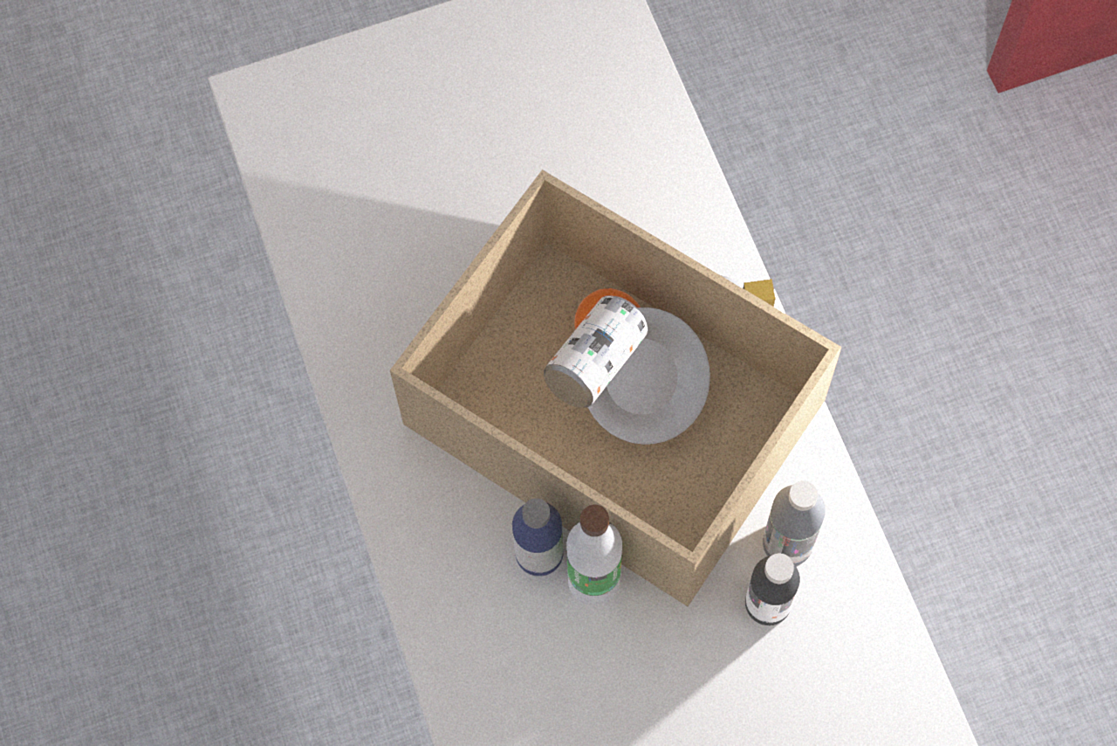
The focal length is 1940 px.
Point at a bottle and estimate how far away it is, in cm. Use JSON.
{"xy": [794, 521], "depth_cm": 210.4}
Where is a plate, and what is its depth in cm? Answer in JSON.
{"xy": [656, 383], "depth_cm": 227.0}
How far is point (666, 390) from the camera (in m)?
2.273
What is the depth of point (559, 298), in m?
2.359
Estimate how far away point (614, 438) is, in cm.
229.0
